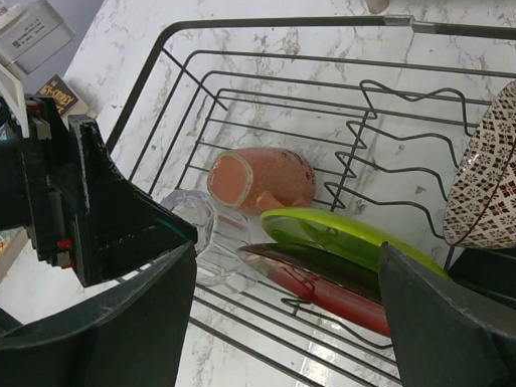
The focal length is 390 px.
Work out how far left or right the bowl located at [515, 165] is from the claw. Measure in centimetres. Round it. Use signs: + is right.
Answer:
12
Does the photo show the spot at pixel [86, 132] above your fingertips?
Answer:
yes
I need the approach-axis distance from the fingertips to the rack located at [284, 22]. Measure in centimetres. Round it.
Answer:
25
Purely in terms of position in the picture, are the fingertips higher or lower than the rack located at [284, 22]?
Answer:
lower
